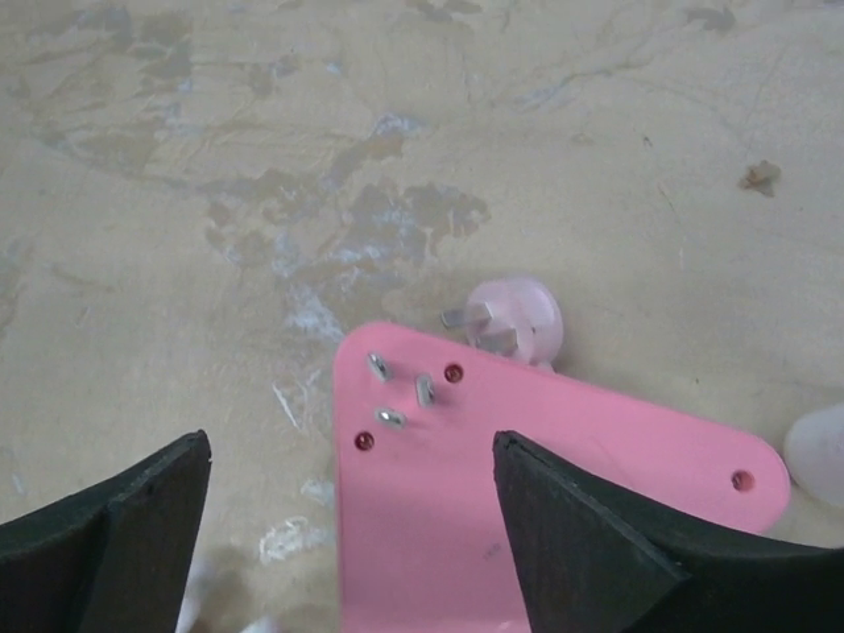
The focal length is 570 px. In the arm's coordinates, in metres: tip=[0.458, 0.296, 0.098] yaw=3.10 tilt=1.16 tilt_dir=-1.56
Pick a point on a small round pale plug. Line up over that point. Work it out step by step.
Small round pale plug: pixel (512, 317)
Spot straight below the gripper: (363, 441)
Error right in the picture ≈ 0.056 m
Error up in the picture ≈ 0.056 m
Picture right, in the arm's axes = (cos(yaw), sin(yaw)) = (cos(3.10), sin(3.10)) = (-0.999, 0.042)
Picture up, in the arm's axes = (-sin(yaw), cos(yaw)) = (-0.042, -0.999)
Move = error right × picture right + error up × picture up = 0.056 × (-0.999, 0.042) + 0.056 × (-0.042, -0.999) = (-0.058, -0.054) m
Target = tip + move = (0.458, 0.296) + (-0.058, -0.054) = (0.400, 0.242) m
Distance to move = √((-0.058)² + (-0.054)²) = 0.079 m
Lined up already (within 0.02 m)? 0.079 ≥ 0.02, so no
